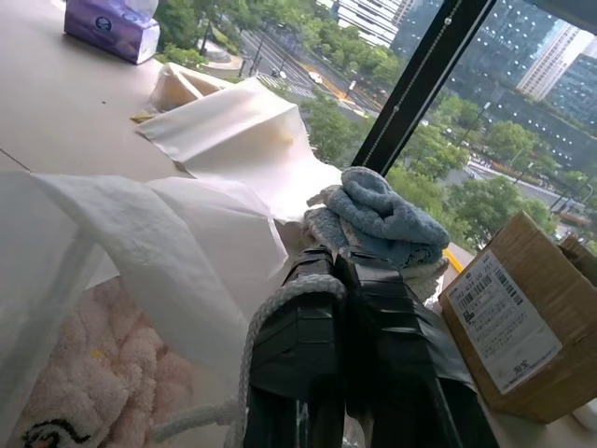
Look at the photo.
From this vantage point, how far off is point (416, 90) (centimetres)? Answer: 54.2
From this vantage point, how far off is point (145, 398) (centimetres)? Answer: 17.2
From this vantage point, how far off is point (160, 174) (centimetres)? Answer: 36.1
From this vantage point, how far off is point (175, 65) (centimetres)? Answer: 50.3
